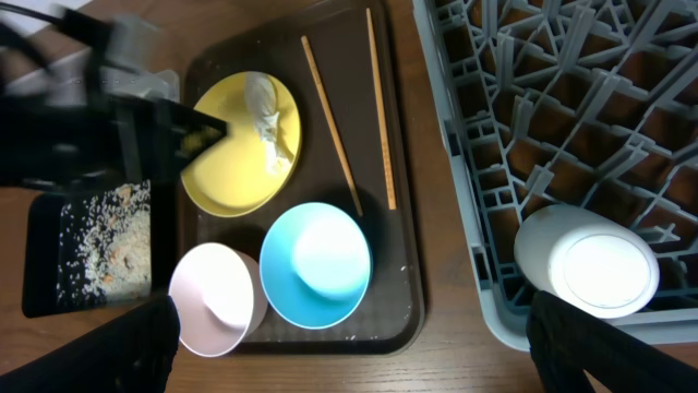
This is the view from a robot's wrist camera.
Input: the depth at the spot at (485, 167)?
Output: 32.8 centimetres
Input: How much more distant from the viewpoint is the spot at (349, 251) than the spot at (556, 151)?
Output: 6.4 centimetres
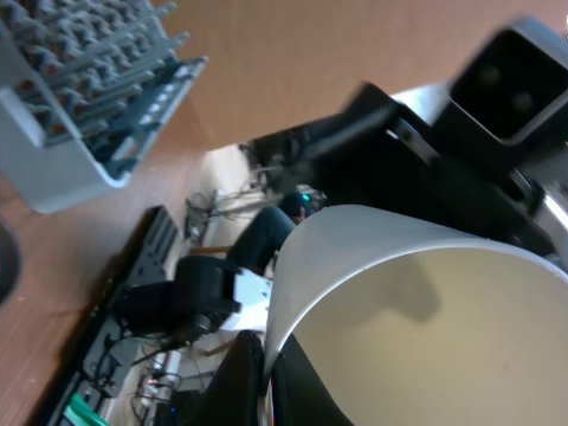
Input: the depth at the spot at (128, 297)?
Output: 45.9 centimetres
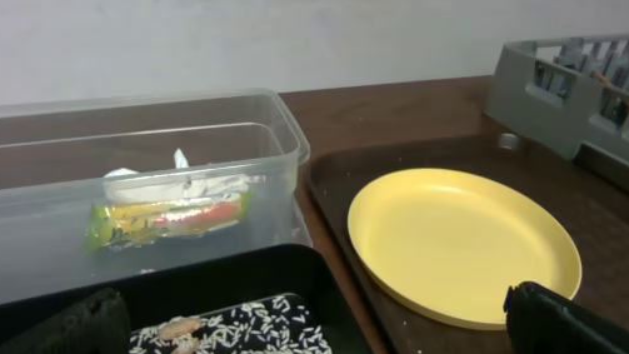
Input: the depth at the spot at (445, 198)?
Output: 40.3 centimetres
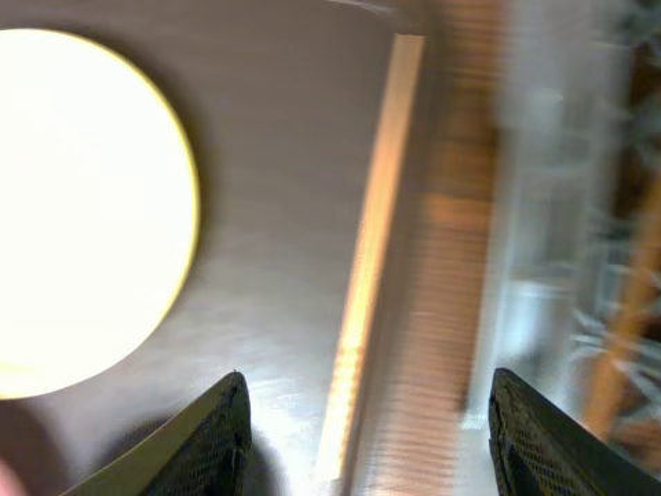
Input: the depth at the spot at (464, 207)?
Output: 23.3 centimetres
